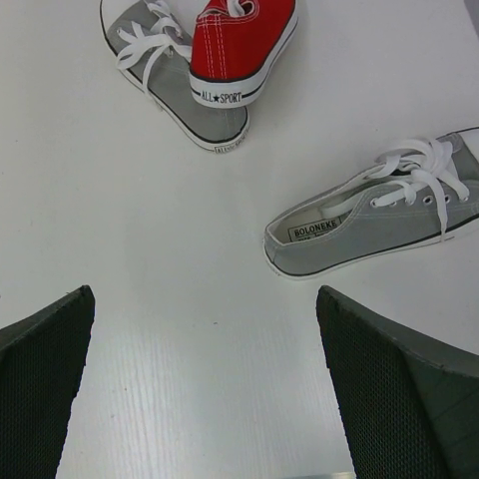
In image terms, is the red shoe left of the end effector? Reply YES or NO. NO
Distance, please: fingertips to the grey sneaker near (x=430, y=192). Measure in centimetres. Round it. 26 cm
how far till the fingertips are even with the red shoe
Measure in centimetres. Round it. 24 cm
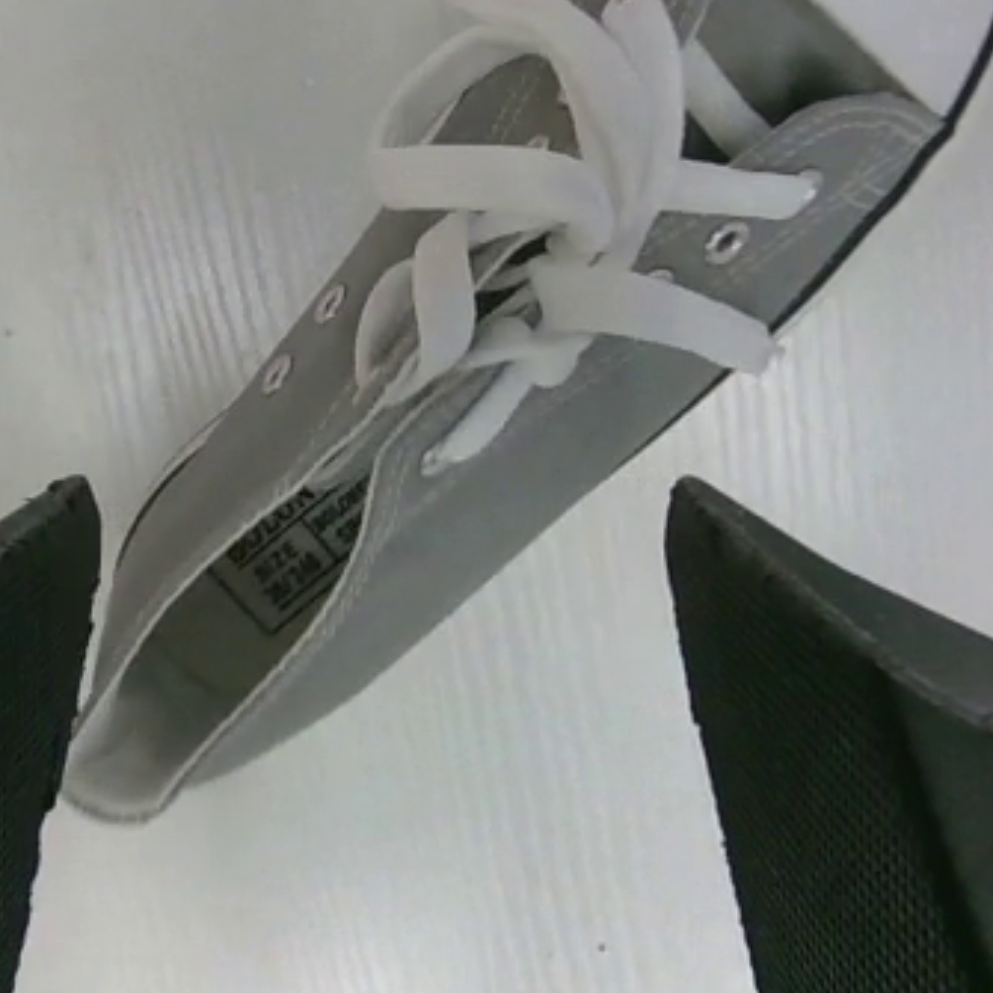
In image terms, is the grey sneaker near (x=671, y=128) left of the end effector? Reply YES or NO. NO
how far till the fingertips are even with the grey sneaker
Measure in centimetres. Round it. 7 cm
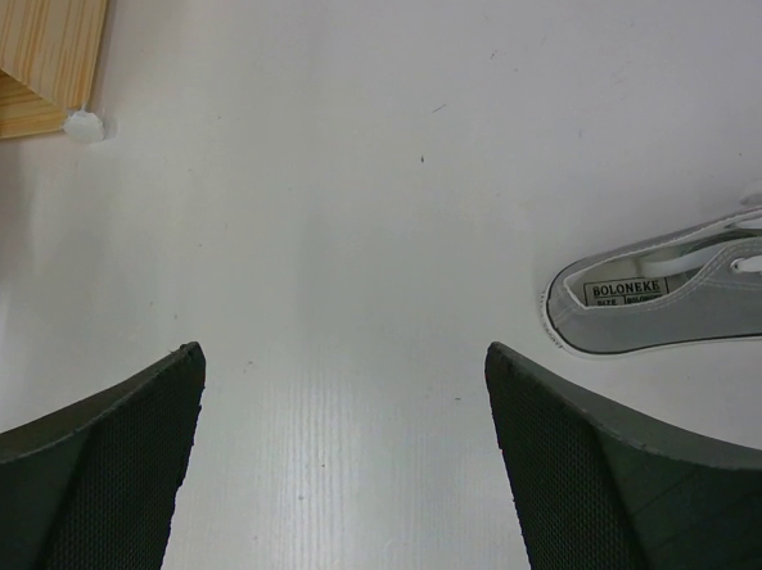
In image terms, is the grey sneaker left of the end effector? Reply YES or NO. NO
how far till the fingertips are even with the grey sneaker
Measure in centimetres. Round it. 10 cm
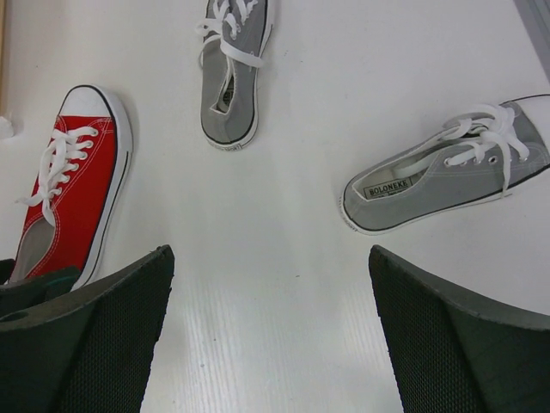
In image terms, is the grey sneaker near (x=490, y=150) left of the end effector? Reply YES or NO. NO
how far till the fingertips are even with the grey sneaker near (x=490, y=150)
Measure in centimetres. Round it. 15 cm
